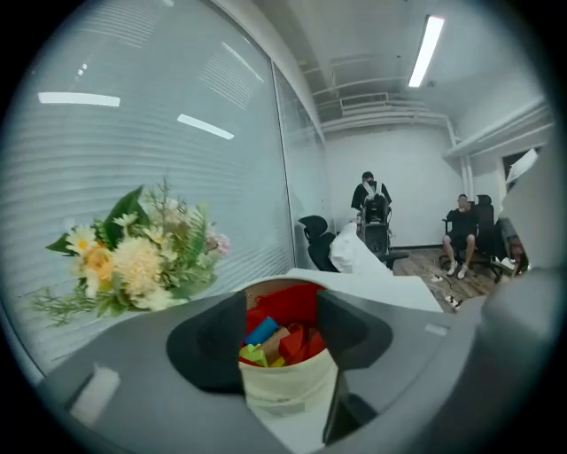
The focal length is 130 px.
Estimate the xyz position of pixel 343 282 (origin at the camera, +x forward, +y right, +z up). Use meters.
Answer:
(0.477, 0.237, -0.220)

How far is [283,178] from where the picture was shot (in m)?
0.72

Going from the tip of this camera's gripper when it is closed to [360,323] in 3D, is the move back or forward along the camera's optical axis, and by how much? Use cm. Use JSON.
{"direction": "back", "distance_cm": 6.2}

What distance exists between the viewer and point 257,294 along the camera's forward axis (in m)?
0.23

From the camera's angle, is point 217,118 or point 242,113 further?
point 242,113

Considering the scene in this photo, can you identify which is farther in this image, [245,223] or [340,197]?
[340,197]

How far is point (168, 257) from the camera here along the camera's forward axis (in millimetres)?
110

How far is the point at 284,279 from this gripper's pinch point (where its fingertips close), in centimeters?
13.8

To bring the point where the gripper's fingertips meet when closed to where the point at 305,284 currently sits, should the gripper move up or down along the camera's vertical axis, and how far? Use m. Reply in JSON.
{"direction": "down", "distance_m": 0.047}

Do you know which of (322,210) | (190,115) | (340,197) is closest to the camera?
(190,115)

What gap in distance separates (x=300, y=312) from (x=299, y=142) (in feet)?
3.92

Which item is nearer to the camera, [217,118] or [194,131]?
[194,131]

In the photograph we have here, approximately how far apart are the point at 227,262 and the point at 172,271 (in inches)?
11.12

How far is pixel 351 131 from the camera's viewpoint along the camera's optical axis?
2288 millimetres

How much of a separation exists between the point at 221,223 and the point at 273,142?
529 millimetres

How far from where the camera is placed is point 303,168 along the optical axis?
1040mm

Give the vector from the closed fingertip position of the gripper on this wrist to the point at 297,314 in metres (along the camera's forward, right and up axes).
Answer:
(0.105, 0.018, -0.104)

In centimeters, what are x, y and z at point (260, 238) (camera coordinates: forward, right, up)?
(52.7, -9.1, -5.0)

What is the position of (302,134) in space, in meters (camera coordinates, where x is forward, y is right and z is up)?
(1.115, 0.186, 0.874)

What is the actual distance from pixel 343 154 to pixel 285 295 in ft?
9.72

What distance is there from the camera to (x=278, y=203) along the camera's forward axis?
667 mm

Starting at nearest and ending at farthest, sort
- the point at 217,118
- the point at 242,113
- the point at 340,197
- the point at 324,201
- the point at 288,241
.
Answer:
the point at 217,118
the point at 242,113
the point at 288,241
the point at 324,201
the point at 340,197

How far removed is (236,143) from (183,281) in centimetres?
47.0

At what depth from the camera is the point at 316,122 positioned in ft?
6.13

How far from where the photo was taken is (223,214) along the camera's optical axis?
378 millimetres

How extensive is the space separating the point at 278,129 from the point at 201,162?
1.936ft

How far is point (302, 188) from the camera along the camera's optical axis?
0.99 metres
